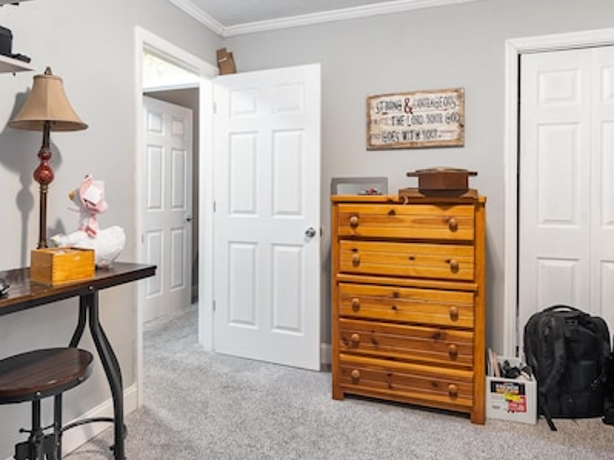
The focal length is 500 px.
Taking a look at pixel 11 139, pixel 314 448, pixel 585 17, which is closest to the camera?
pixel 11 139

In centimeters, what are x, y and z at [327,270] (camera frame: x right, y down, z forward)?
(14, 27, 352)

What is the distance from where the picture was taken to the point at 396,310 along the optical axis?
2.81 metres

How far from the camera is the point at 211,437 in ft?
8.16

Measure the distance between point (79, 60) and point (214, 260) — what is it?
1.73m

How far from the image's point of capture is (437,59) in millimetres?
3184

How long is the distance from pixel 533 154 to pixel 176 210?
317cm

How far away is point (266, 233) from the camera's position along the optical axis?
3.46 metres

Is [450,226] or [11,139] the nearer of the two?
[11,139]

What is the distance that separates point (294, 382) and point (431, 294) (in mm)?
1060

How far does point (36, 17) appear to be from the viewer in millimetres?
2075

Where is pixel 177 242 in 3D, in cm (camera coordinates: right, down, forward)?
(-127, 11, 486)

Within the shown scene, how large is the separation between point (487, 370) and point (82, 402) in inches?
83.8

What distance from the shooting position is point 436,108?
3190 mm

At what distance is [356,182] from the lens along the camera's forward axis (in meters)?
3.40

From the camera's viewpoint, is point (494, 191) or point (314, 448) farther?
point (494, 191)

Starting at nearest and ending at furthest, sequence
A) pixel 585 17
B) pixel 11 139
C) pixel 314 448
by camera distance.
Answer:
pixel 11 139 < pixel 314 448 < pixel 585 17

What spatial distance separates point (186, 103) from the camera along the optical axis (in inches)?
203

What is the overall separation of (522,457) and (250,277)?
1.94 m

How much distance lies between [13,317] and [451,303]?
208 cm

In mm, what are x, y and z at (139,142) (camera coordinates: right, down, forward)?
(-951, -500, 2767)

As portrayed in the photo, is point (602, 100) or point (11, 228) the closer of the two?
point (11, 228)

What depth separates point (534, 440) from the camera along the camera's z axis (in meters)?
2.51
